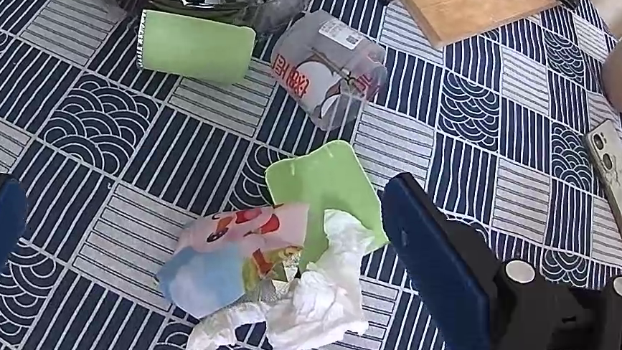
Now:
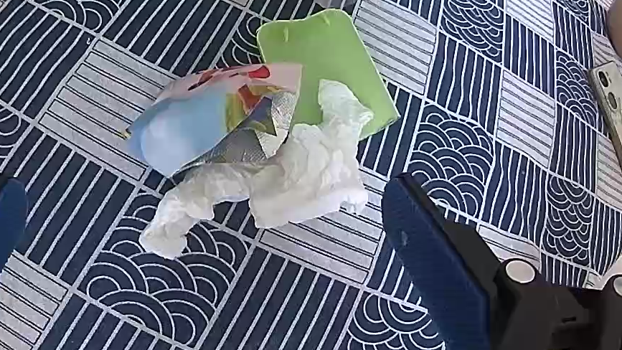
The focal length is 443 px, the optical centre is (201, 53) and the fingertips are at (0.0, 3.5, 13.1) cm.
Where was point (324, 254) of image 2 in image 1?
out of view
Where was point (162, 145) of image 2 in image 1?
[189, 296]
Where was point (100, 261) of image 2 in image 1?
out of view
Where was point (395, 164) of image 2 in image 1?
[395, 273]
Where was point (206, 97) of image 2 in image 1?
[225, 256]
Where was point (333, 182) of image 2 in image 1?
[338, 317]
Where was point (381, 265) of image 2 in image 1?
out of view
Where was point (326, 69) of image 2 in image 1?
[330, 198]
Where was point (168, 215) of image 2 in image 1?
[197, 345]
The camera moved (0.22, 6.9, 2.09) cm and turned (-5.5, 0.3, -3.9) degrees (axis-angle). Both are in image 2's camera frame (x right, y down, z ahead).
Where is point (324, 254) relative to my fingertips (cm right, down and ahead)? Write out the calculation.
In image 1: out of view, so can't triangulate
Estimated depth ≈ 23.8 cm
Right of the camera ≈ 7.3 cm
Down from the camera ≈ 12.0 cm
From the fingertips = (right, down, depth) − fingertips = (7.3, 12.0, 23.8) − (0.0, 3.5, 13.1) = (7.3, 8.5, 10.7) cm
Between the fingers? no
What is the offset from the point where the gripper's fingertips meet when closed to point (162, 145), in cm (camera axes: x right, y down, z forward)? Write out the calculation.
In image 1: (189, 296)
Lens distortion: too large to triangulate
Estimated depth ≈ 21.7 cm
Right of the camera = (x − centre x) × depth / focal length = (162 − 201) × 21.7 / 443 = -1.9 cm
Down from the camera = (y − centre y) × depth / focal length = (145 − 53) × 21.7 / 443 = 4.5 cm
From the fingertips = (right, down, depth) − fingertips = (-1.9, 4.5, 21.7) − (0.0, 3.5, 13.1) = (-1.9, 1.0, 8.6) cm
Between the fingers? no
